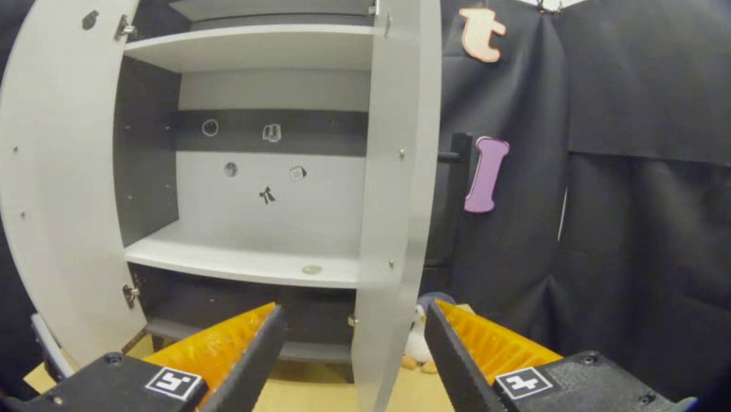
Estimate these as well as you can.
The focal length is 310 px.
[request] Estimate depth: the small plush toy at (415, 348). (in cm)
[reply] 72.7 centimetres
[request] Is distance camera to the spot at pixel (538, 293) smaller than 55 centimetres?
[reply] no
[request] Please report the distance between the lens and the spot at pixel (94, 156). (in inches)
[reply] 13.4 inches
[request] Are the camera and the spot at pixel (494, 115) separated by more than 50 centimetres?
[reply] yes
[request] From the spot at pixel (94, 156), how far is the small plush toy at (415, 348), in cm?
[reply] 88.1 centimetres
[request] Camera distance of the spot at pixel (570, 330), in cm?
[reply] 99.0 centimetres
